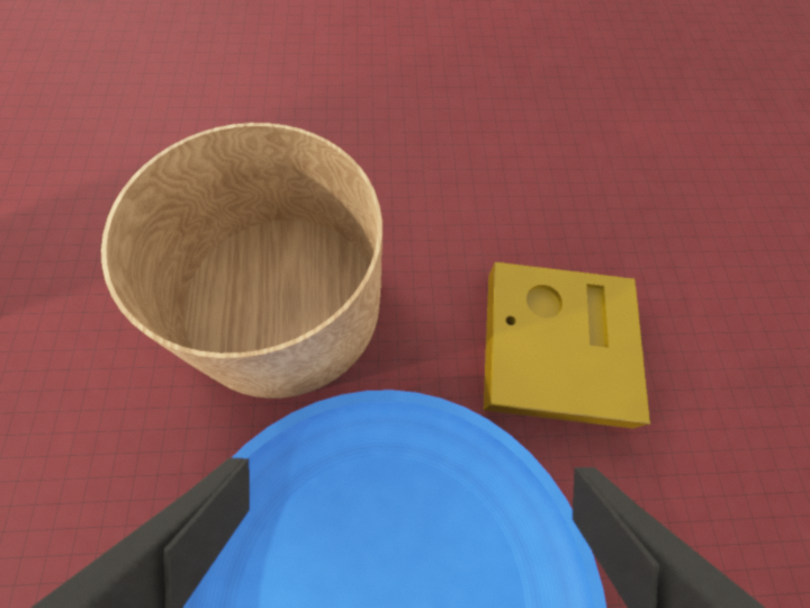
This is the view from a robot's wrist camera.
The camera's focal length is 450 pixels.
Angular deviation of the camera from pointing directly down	23°
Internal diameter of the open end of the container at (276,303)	9.2 cm
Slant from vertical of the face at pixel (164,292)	1°
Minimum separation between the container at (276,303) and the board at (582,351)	5.2 cm
